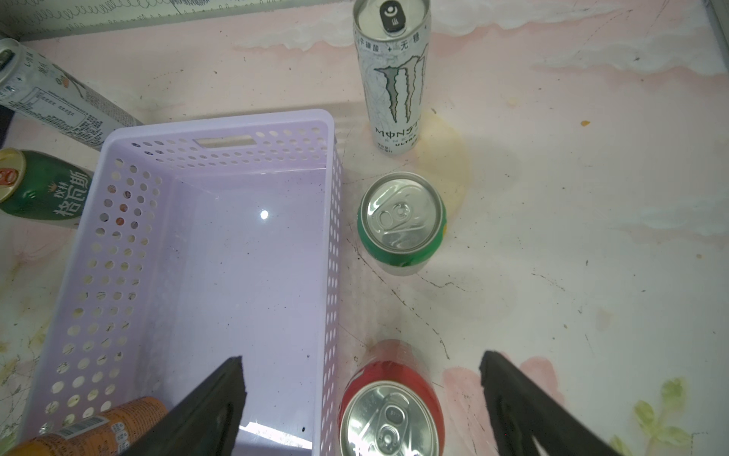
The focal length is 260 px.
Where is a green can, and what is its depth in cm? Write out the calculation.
Location: (401, 216)
Opposite edges: (372, 185), (431, 255)
Apparent size = √((431 − 372)² + (255 − 185)²) = 92 px
True size ≈ 6.1 cm
Depth = focal length × true size ÷ apparent size = 260 × 6.1 ÷ 92 = 17.2 cm
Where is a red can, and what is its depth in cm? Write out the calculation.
Location: (391, 414)
Opposite edges: (343, 397), (436, 397)
Apparent size = 436 − 343 = 93 px
True size ≈ 5.6 cm
Depth = focal length × true size ÷ apparent size = 260 × 5.6 ÷ 93 = 15.7 cm
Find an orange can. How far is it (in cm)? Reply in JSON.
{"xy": [104, 433], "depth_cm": 21.5}
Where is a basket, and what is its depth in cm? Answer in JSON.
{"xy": [201, 277], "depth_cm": 30.6}
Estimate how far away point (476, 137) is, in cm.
30.1
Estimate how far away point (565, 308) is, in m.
0.24
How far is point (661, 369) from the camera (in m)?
0.22
